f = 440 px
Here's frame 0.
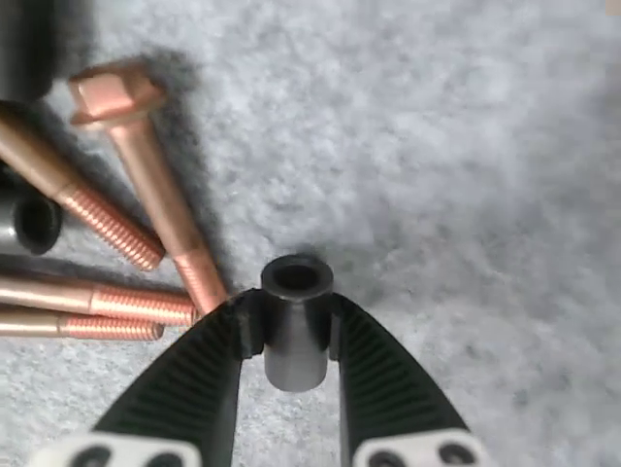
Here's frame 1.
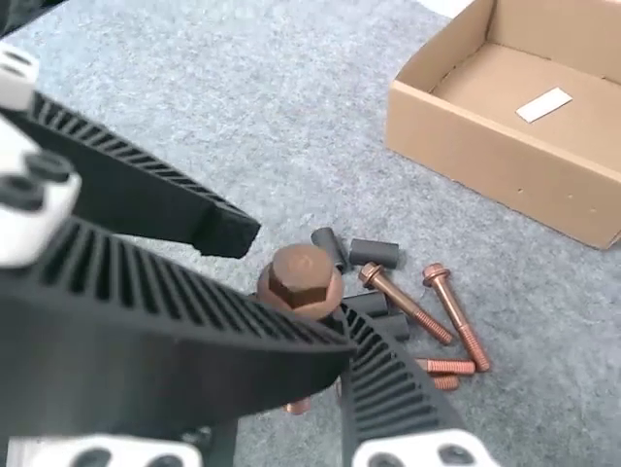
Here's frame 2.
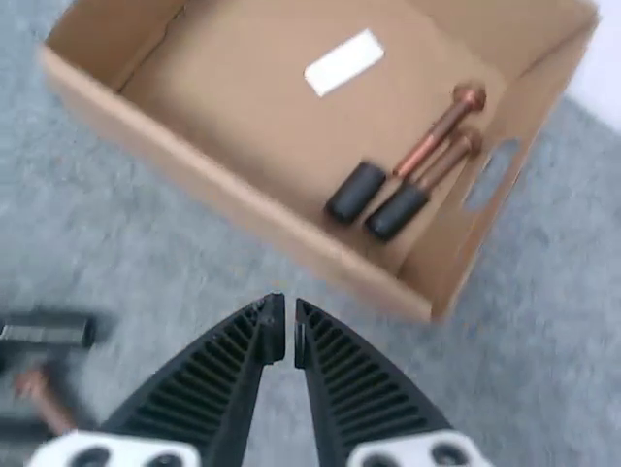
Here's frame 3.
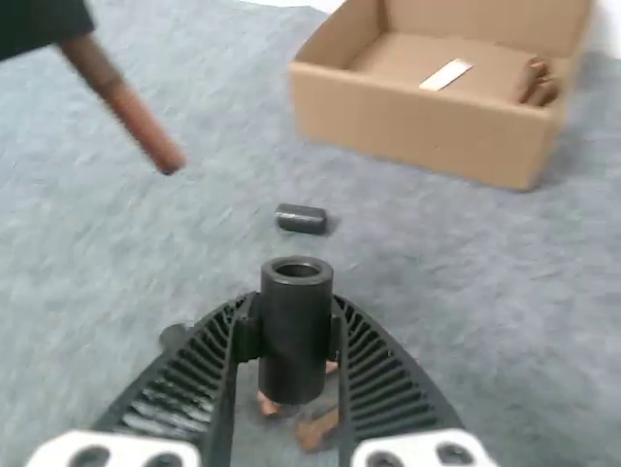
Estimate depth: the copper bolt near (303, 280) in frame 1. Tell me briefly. Roughly 0.109 m.
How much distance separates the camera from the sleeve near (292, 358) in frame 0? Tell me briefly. Somewhere near 0.117 m.
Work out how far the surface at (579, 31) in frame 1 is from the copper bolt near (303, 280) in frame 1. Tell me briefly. Estimated: 0.410 m.
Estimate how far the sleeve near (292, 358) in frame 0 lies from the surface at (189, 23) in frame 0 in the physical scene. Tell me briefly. Just about 0.084 m.
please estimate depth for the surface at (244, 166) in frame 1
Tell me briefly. Around 0.384 m.
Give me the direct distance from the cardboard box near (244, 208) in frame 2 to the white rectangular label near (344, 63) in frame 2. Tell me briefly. About 0.126 m, straight-line.
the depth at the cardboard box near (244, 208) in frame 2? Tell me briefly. I'd say 0.185 m.
